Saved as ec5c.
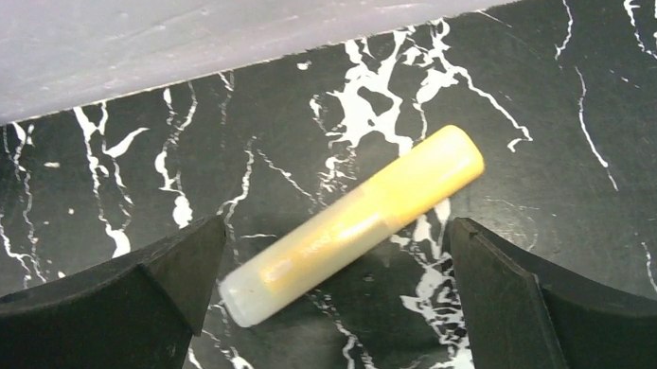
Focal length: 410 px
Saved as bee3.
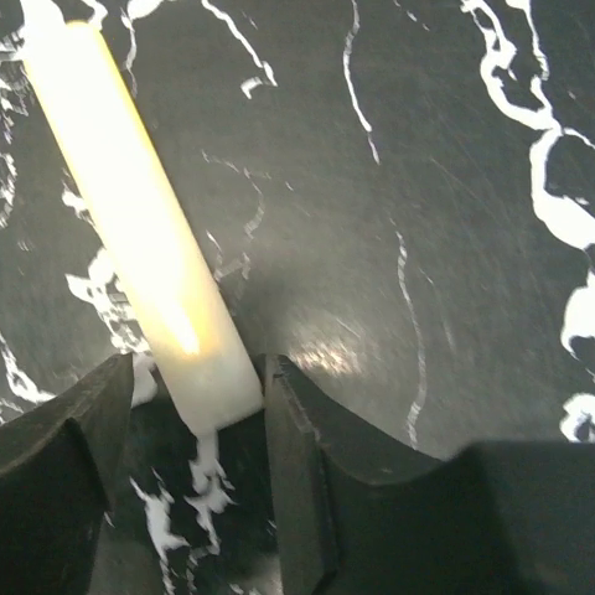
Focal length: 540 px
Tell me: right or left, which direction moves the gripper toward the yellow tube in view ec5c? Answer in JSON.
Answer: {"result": "right"}
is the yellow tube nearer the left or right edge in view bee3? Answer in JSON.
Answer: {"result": "left"}
